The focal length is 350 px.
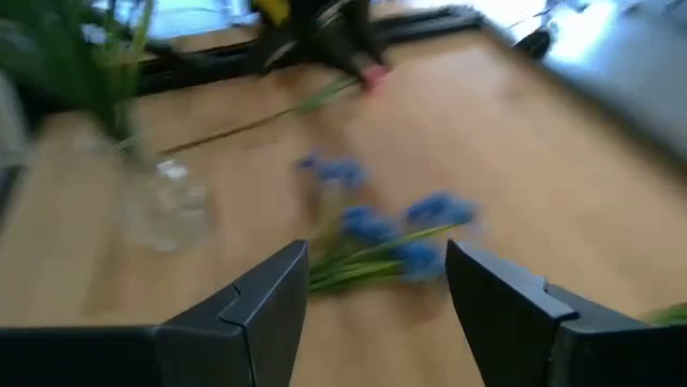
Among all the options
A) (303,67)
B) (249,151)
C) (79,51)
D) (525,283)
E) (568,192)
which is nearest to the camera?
(525,283)

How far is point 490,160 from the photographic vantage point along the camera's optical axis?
16.20 inches

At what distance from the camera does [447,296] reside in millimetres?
306

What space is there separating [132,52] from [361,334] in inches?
10.48

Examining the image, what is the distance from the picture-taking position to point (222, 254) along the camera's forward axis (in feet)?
1.12

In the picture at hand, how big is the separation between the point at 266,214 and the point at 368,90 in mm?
252

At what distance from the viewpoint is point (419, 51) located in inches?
23.05

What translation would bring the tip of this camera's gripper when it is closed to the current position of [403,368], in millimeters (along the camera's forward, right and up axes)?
(160, 30, -116)

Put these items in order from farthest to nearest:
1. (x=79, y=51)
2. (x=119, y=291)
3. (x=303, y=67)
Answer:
(x=303, y=67)
(x=119, y=291)
(x=79, y=51)

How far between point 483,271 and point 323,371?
229 millimetres

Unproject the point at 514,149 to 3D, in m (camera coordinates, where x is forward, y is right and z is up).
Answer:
(0.422, 0.199, 0.053)

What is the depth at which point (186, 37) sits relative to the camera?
2.023ft

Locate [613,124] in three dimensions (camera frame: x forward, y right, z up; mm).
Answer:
(445, 339, 90)

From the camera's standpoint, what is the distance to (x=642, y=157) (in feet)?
1.33

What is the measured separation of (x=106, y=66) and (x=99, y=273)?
0.22m

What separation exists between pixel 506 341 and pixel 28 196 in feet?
1.73

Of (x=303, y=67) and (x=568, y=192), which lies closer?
(x=568, y=192)

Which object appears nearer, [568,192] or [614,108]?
[568,192]

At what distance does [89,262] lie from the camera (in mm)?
340

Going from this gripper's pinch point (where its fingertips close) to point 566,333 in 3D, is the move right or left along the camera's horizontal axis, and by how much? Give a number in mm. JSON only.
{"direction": "right", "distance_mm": 24}

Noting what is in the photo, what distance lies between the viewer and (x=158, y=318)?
0.987 feet

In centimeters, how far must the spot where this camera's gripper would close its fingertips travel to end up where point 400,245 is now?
19.7

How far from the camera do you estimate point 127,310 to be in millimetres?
307

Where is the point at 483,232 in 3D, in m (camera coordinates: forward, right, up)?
(0.347, 0.133, -0.039)

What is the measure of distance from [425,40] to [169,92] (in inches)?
17.05

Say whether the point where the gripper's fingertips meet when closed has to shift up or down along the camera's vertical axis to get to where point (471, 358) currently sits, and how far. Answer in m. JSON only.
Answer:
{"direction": "down", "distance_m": 0.111}

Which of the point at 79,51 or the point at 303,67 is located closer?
the point at 79,51
